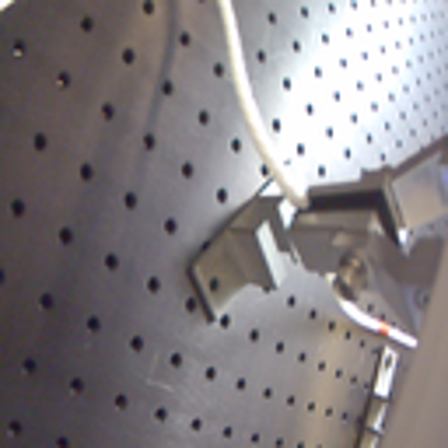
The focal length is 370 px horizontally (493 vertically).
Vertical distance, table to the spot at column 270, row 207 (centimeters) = 2.1
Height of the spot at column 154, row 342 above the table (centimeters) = 0.0
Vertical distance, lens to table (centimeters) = 17.2
